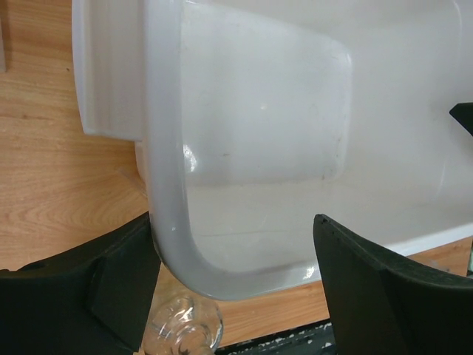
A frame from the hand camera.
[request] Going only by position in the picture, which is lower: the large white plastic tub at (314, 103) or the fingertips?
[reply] the fingertips
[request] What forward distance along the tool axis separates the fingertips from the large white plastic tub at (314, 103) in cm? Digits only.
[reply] 23.1
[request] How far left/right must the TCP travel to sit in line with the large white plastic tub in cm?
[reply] right by 8.9
